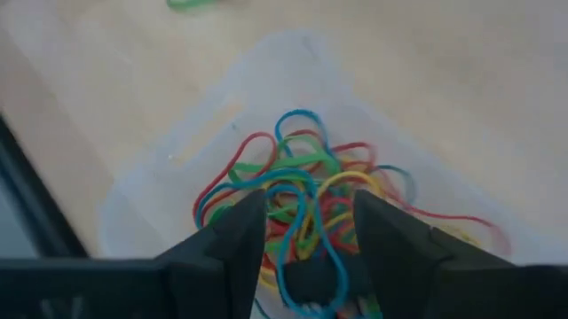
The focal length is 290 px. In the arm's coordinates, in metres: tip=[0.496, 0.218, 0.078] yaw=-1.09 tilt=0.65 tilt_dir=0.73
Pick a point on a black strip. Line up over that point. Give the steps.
Black strip: at (54, 238)
Going straight down, the gripper lands at: (319, 216)
Gap right in the picture: about -0.195 m
Gap up in the picture: about -0.013 m
Picture right, in the arm's axes = (cos(yaw), sin(yaw)) = (cos(-1.09), sin(-1.09)) = (0.462, -0.887)
Picture up, in the arm's axes = (-sin(yaw), cos(yaw)) = (0.887, 0.462)
Move = gap right * picture right + gap up * picture up = -0.195 * (0.462, -0.887) + (-0.013) * (0.887, 0.462) = (-0.102, 0.167) m
Target = tip + move = (0.496, 0.218) + (-0.102, 0.167) = (0.394, 0.385) m
Length of the move = sqrt((-0.102)^2 + 0.167^2) = 0.196 m
Already lined up (within 0.02 m)? 0.196 >= 0.02, so no
